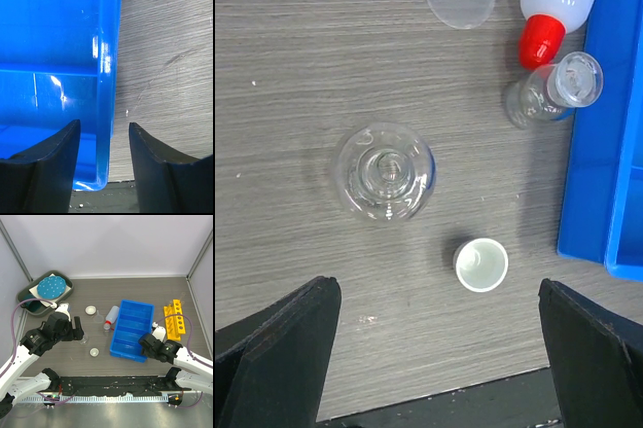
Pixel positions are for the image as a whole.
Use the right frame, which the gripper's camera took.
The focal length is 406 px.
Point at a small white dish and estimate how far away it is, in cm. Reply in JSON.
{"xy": [480, 265], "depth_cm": 34.8}
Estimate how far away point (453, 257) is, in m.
0.367
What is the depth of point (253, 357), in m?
0.080
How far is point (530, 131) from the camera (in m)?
0.375
